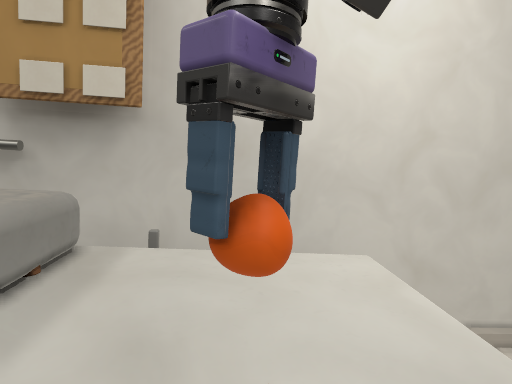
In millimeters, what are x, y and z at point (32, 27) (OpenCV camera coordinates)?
(-1173, -863, 1676)

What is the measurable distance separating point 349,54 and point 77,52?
1576 millimetres

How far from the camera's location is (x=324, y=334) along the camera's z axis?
1.896 feet

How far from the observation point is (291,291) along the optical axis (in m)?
0.758

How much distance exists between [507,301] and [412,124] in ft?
4.819

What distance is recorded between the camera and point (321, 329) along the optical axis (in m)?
0.595

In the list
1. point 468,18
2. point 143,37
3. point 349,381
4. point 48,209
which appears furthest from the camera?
point 468,18

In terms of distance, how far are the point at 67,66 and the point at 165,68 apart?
51.8 centimetres

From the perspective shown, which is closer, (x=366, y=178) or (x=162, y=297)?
(x=162, y=297)

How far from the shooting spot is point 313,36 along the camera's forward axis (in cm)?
197.9

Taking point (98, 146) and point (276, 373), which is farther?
point (98, 146)

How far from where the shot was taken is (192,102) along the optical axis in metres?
0.203

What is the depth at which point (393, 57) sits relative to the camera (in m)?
2.032

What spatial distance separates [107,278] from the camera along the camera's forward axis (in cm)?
77.1

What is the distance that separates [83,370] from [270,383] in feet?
0.862

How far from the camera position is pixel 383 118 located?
2.071 m

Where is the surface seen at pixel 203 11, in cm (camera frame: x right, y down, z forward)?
(-31.4, -108.1, 191.2)

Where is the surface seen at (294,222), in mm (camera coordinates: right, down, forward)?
(254, 201, 2102)

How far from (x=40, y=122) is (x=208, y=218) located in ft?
7.104

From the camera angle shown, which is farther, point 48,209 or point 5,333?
point 48,209

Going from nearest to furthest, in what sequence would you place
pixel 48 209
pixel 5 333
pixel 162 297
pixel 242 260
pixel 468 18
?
1. pixel 242 260
2. pixel 5 333
3. pixel 162 297
4. pixel 48 209
5. pixel 468 18

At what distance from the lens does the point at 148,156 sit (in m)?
1.981

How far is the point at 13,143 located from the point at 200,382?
1964 millimetres
